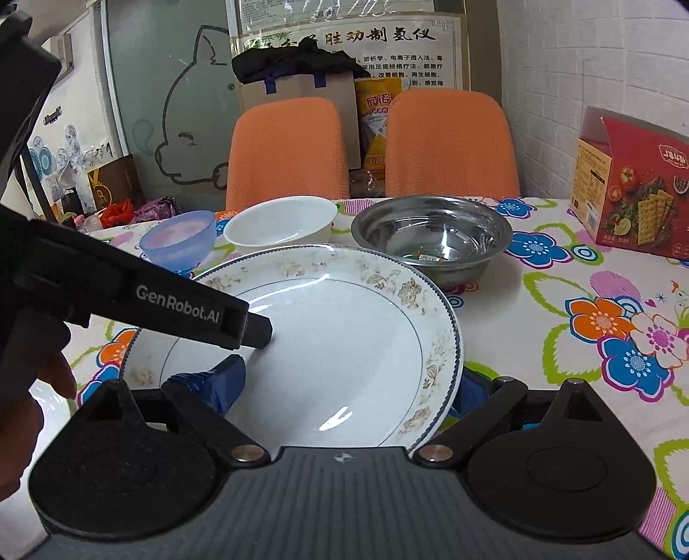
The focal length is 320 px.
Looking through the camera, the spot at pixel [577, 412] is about 0.070 m away.
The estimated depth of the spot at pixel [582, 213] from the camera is 0.348 m.
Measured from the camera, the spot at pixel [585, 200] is 0.336 m away.
